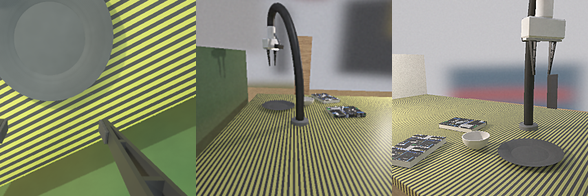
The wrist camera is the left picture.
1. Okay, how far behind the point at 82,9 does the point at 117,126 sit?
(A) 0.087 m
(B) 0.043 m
A
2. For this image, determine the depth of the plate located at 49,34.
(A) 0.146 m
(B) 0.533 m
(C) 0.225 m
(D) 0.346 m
D
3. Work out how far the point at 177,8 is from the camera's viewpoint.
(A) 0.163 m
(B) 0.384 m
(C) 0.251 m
B
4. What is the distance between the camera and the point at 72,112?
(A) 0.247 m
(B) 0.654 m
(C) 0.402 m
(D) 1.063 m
C
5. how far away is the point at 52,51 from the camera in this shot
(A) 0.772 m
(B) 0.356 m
B
